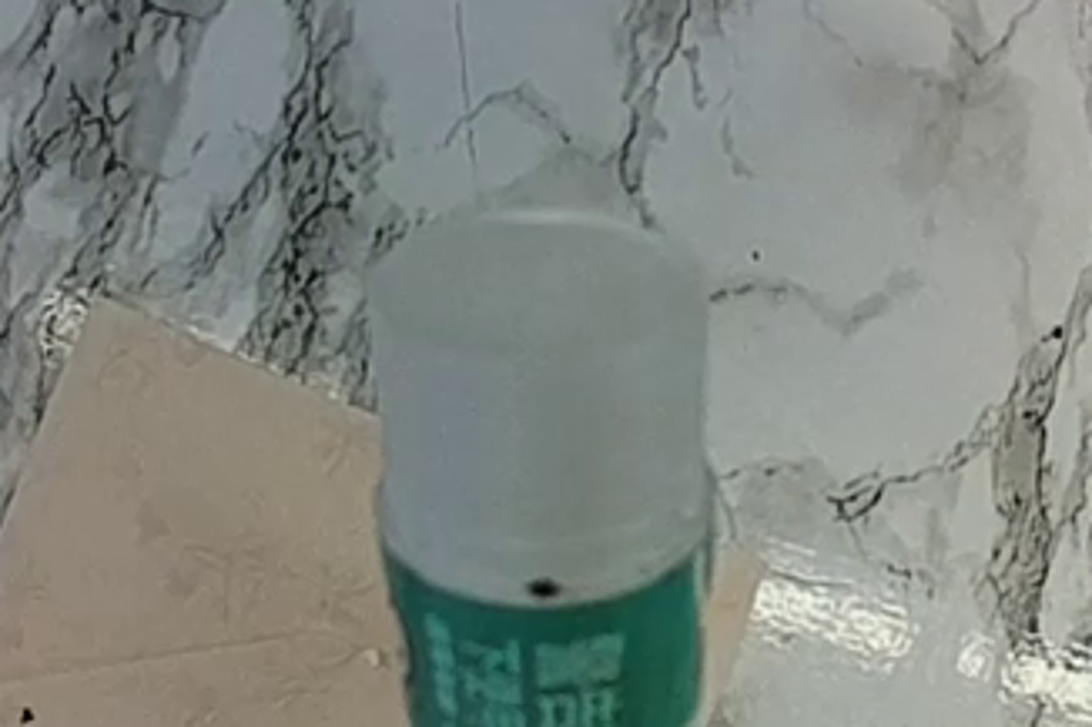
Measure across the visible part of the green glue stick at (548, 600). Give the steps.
Real size ~ 1.6 cm
Endpoints: (396, 605), (704, 595)
Apparent size = sqrt((704 - 396)**2 + (605 - 595)**2) = 308 px
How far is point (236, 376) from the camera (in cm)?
23.9
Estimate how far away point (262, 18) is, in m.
0.265
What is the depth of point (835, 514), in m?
0.241
